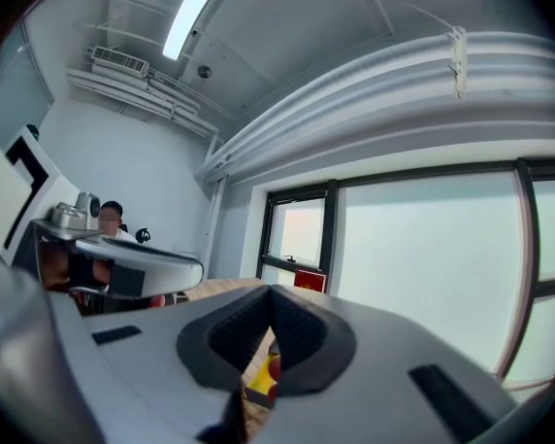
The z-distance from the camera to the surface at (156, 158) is 1770 mm.
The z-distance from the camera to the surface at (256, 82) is 1606 mm.
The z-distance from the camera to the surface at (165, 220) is 1937 mm.
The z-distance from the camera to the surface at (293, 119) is 972 mm.
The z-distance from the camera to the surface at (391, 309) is 870 mm.
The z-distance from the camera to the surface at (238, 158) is 1569 mm.
